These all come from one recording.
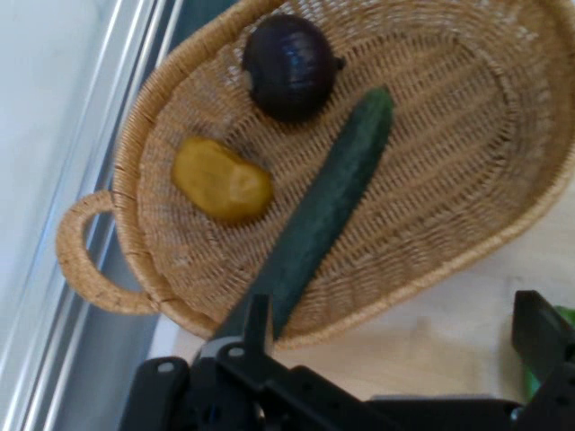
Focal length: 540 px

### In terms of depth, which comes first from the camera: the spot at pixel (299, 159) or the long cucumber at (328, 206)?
The long cucumber at (328, 206)

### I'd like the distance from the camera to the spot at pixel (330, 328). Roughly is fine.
36 cm

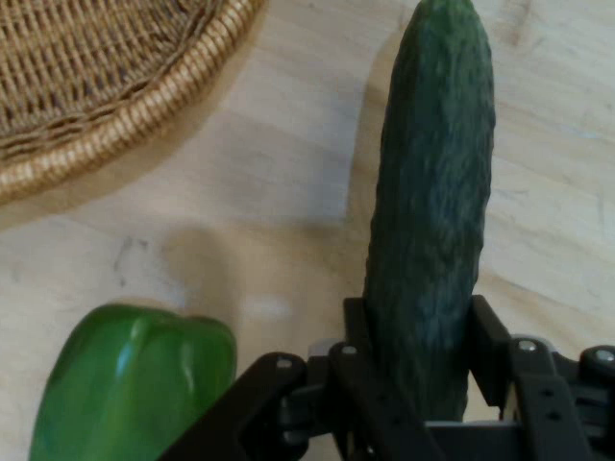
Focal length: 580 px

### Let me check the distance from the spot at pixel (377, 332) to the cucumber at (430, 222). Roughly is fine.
3 cm

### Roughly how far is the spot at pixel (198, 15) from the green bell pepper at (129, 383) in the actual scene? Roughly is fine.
16 cm

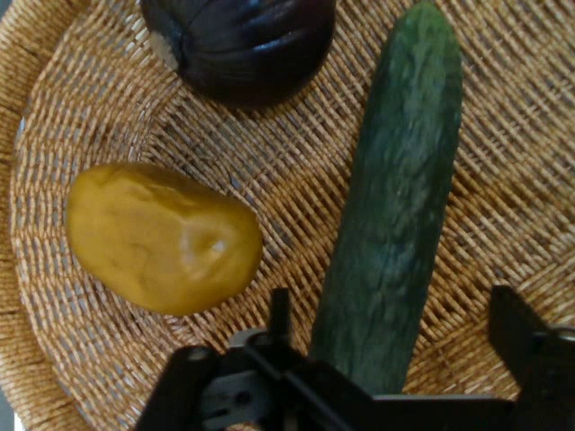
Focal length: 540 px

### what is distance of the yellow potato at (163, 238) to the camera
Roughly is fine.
23 cm

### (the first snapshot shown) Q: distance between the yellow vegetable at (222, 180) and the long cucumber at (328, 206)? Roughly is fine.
10 cm

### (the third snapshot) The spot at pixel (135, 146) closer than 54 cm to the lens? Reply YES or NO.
YES

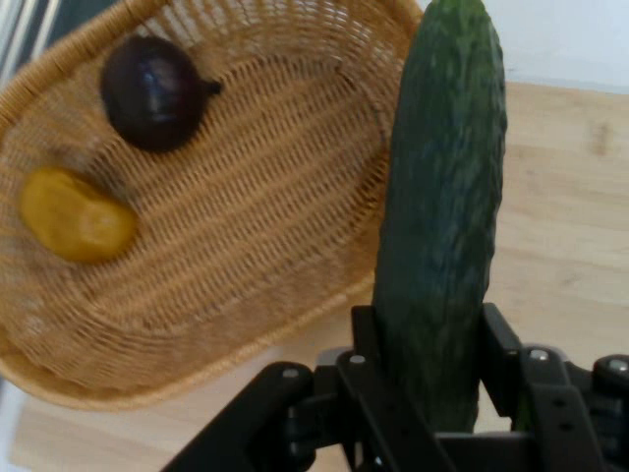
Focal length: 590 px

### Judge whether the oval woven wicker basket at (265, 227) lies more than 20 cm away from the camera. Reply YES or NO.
YES

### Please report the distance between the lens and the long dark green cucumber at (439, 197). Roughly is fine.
16 cm

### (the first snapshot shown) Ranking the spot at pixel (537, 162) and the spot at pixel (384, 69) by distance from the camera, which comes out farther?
The spot at pixel (384, 69)

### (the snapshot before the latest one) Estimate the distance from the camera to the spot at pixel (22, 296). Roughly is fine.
25 cm

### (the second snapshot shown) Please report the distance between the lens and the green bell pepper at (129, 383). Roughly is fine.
19 cm

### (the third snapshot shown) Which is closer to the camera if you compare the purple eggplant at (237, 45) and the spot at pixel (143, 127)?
The purple eggplant at (237, 45)

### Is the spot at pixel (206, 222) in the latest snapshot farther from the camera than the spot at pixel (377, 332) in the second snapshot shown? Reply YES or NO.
YES

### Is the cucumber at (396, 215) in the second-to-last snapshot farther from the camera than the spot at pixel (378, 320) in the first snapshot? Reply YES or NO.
NO

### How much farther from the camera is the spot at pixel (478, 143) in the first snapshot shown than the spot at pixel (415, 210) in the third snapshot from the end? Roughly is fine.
26 cm

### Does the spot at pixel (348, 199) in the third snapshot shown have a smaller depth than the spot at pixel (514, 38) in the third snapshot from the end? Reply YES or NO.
YES

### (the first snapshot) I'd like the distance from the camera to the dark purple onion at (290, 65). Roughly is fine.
41 cm

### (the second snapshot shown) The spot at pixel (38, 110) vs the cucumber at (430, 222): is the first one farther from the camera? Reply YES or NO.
YES

